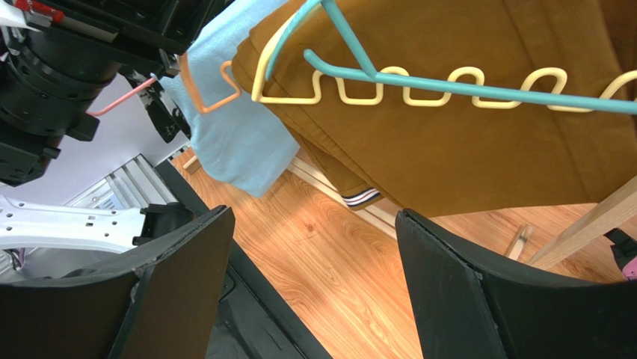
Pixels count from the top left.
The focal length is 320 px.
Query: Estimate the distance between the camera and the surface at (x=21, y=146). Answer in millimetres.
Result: 259 mm
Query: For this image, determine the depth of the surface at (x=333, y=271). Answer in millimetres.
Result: 541 mm
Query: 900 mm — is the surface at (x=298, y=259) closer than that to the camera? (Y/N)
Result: Y
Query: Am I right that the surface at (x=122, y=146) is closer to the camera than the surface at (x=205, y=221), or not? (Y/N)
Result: N
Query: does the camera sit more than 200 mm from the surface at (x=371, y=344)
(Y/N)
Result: Y
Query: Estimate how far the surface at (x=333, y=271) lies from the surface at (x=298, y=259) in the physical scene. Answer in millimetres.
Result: 63 mm
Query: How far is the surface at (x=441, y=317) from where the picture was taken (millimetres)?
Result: 94 mm
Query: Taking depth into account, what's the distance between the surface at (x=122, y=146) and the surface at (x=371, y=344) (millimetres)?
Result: 646 mm
